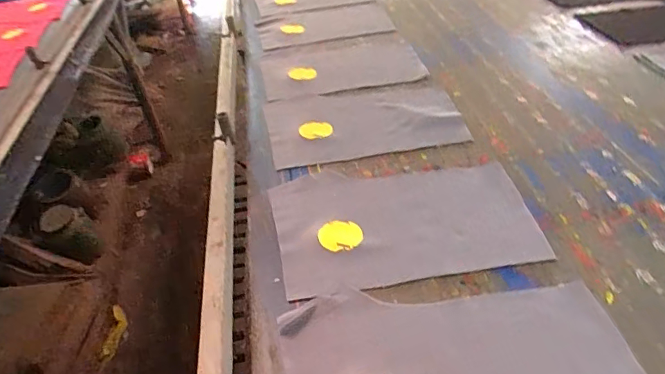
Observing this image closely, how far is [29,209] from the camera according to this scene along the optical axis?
65.91 inches

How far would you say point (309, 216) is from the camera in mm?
672

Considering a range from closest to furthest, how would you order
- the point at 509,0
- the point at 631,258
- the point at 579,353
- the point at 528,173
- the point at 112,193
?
the point at 579,353
the point at 631,258
the point at 528,173
the point at 509,0
the point at 112,193

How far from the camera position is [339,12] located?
1267mm

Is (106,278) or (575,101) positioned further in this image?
(106,278)

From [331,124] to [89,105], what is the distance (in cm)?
203.1

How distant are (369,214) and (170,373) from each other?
3.897ft

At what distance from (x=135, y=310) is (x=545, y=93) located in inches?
58.66

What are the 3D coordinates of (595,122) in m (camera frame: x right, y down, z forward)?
(0.461, -0.113, 0.788)

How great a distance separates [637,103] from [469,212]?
17.93 inches

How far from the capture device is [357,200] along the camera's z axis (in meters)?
0.688

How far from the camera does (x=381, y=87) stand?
0.940 metres

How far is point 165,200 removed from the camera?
208.2 cm

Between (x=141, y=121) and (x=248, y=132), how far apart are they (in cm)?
186.6

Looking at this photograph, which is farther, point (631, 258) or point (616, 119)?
point (616, 119)

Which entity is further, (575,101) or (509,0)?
(509,0)

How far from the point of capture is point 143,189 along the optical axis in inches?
81.75

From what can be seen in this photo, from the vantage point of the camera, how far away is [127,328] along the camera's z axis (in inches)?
61.35

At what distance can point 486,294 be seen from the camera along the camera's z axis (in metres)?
0.541

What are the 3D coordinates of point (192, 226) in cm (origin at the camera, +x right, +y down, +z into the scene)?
(-62.9, 17.8, 202.5)

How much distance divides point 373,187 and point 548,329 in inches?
12.42

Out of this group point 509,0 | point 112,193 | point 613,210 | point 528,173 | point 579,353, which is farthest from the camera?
point 112,193

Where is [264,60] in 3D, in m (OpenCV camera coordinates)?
(-0.162, -0.301, 1.066)
